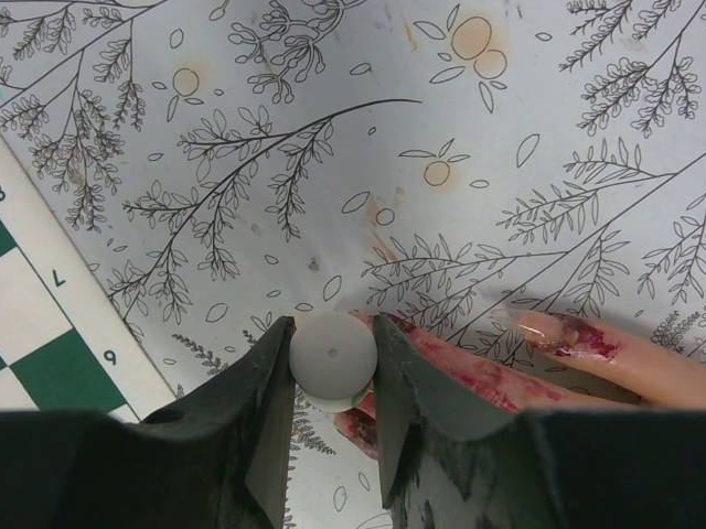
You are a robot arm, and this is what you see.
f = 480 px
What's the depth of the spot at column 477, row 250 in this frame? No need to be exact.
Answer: 7 in
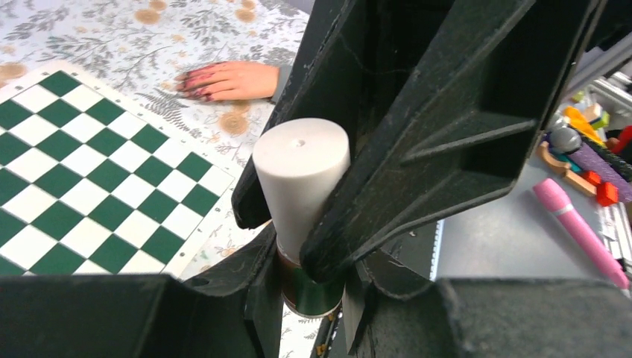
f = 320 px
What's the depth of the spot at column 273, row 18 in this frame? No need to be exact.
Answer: 26 in
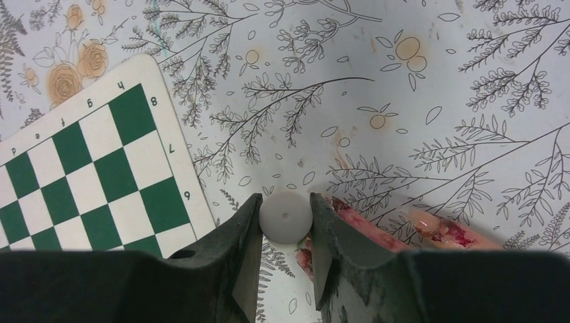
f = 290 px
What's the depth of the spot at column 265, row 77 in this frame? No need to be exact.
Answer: 7 in
